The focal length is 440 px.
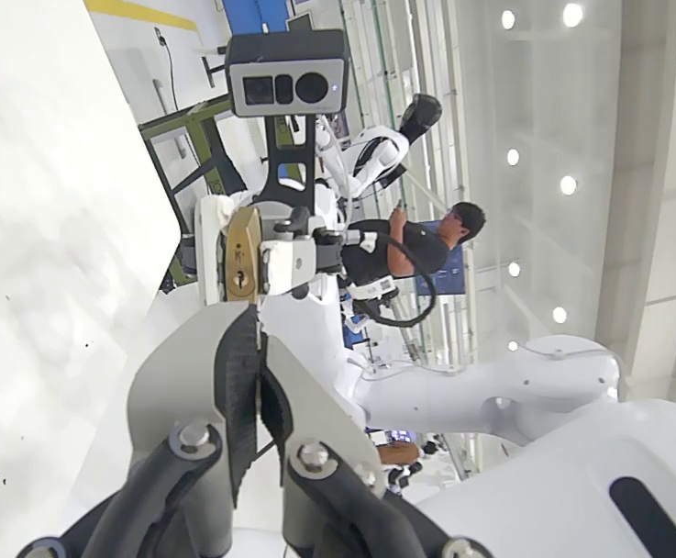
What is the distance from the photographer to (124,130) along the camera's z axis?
585 millimetres

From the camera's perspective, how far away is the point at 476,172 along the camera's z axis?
225.90 inches

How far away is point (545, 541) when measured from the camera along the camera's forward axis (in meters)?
0.305

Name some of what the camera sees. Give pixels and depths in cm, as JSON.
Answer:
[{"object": "padlock", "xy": [238, 270], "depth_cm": 17.5}]

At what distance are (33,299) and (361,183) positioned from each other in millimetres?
2281

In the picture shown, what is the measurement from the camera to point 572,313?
17.446 ft

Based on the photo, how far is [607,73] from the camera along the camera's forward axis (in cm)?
413.2

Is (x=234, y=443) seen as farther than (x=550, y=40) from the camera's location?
No

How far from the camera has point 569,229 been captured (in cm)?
505.5

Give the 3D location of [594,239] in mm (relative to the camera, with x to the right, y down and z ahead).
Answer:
(2512, -376, 4752)

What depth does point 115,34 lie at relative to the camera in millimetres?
2329

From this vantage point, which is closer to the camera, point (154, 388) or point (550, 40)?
point (154, 388)

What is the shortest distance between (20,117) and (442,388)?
1.695ft

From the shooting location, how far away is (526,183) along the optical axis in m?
5.373

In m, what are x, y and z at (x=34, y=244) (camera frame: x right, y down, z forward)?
(-0.252, -0.032, 0.337)

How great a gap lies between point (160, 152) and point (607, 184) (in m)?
4.018

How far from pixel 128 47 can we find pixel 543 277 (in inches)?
192.64

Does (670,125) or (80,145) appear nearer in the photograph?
(80,145)
